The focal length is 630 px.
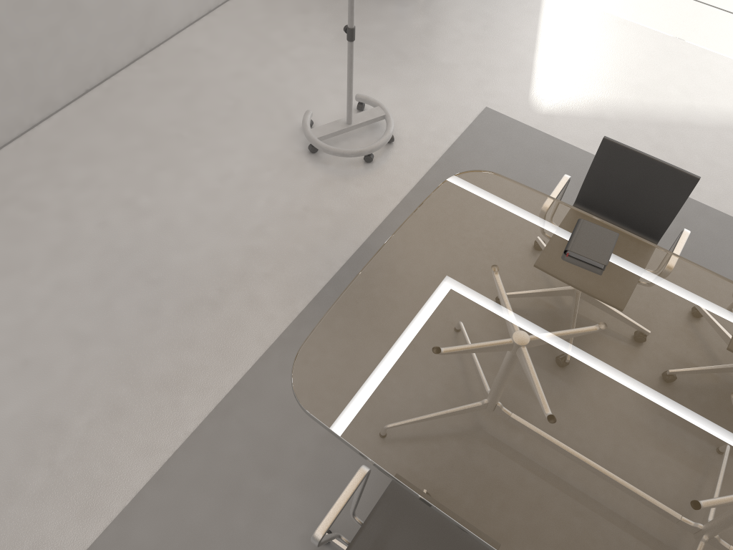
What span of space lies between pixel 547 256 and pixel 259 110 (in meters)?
2.25

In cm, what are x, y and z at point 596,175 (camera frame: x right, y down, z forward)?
(103, -44, 283)

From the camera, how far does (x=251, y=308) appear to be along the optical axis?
3096 millimetres

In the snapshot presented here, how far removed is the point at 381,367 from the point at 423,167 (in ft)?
6.09

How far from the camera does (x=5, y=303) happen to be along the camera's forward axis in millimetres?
3062

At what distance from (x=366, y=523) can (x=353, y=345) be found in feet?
1.93

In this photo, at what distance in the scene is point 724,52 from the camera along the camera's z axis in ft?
14.6

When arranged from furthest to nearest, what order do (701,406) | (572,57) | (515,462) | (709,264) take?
1. (572,57)
2. (709,264)
3. (701,406)
4. (515,462)

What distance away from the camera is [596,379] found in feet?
6.97

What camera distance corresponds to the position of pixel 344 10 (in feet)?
15.2

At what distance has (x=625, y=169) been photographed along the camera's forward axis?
2.74 metres

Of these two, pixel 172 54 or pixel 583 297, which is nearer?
pixel 583 297

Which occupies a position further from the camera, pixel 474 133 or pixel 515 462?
pixel 474 133

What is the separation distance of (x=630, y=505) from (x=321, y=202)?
7.27 ft

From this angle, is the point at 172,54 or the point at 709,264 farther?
the point at 172,54

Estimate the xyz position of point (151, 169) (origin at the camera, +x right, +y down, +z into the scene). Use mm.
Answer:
(-1227, -602, 3620)

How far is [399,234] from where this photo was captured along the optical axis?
8.07 ft

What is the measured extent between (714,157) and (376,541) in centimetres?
315

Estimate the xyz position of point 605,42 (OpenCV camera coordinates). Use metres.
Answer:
(1.70, -1.65, 4.51)

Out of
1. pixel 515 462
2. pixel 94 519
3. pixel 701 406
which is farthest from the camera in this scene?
pixel 94 519

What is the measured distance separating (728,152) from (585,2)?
1677 mm

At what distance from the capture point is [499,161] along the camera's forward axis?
375 centimetres

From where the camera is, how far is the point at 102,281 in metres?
3.16
